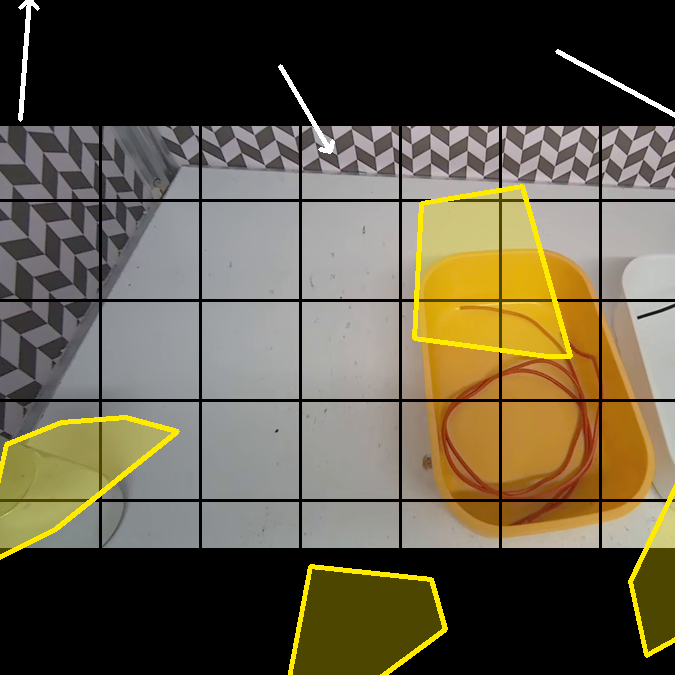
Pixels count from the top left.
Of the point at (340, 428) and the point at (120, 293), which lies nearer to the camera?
the point at (340, 428)
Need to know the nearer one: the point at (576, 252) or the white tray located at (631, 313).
the white tray located at (631, 313)
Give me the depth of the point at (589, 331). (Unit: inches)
about 13.7 inches
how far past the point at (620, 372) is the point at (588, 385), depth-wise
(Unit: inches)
about 2.1 inches
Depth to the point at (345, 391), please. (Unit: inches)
about 16.1 inches
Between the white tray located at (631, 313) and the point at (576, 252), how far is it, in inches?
about 6.6 inches
